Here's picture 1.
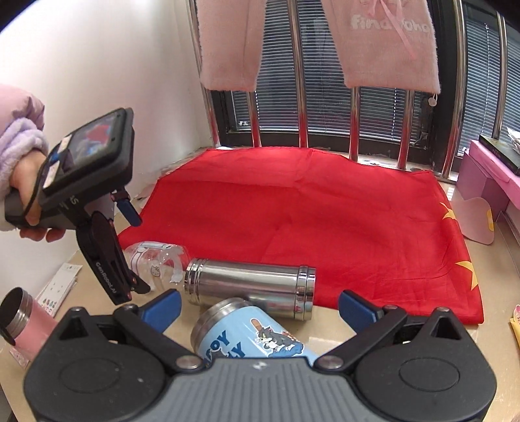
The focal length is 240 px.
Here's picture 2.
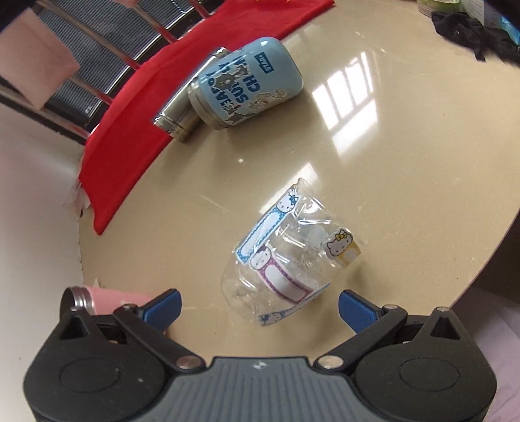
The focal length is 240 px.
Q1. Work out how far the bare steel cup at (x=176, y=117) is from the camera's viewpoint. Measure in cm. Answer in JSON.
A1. {"value_cm": 28.6}

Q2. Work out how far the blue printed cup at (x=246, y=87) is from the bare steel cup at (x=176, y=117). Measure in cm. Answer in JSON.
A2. {"value_cm": 12.3}

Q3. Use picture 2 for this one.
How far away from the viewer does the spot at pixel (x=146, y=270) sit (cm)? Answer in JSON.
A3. {"value_cm": 30.5}

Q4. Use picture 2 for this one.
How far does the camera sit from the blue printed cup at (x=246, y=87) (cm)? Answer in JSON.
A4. {"value_cm": 21.4}

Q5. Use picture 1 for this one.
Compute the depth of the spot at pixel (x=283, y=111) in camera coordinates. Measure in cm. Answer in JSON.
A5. {"value_cm": 59.4}

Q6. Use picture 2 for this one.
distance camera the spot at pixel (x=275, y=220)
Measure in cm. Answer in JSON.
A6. {"value_cm": 13.3}

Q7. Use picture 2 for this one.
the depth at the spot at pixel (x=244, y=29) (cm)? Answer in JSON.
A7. {"value_cm": 36.0}

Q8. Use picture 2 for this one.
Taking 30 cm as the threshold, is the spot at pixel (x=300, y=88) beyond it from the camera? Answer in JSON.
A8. {"value": false}

